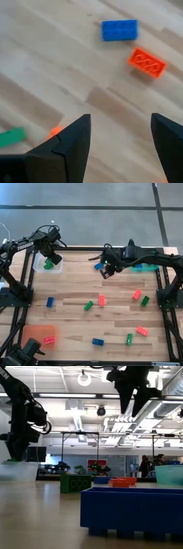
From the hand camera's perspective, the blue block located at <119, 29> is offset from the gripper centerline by 5.7 centimeters up.
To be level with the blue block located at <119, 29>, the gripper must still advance 22.9 centimeters.
